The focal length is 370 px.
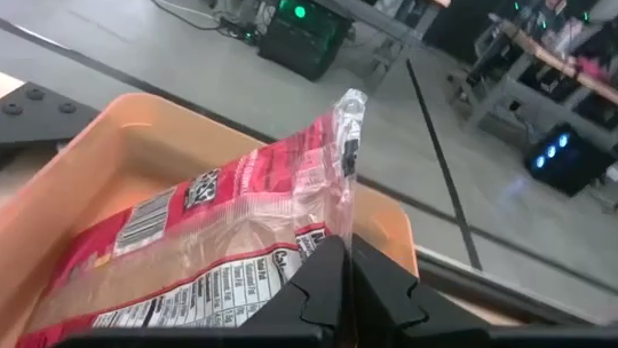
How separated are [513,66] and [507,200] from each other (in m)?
1.110

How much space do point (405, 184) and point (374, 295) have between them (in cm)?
194.4

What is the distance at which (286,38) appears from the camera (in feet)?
7.849

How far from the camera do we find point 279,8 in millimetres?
2317

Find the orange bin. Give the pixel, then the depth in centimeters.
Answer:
[113,148], 22.9 centimeters

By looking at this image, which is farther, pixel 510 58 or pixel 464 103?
pixel 464 103

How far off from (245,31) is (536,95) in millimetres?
2201

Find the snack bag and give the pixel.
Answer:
(205,245)

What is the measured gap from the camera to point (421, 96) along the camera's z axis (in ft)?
10.548

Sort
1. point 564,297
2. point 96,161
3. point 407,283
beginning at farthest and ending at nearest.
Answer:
point 564,297 > point 96,161 > point 407,283

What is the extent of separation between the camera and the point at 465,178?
2.323 m

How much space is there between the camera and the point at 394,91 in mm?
2983

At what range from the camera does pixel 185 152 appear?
0.241 meters

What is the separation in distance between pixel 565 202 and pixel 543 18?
1.402 m

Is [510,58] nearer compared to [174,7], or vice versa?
[174,7]

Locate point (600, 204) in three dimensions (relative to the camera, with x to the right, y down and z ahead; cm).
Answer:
(256.2, 26.7, 320.7)

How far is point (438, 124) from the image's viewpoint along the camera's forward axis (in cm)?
287.3

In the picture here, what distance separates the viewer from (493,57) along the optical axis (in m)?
3.222

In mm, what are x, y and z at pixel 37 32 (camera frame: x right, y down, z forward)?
(-1229, -639, 1683)
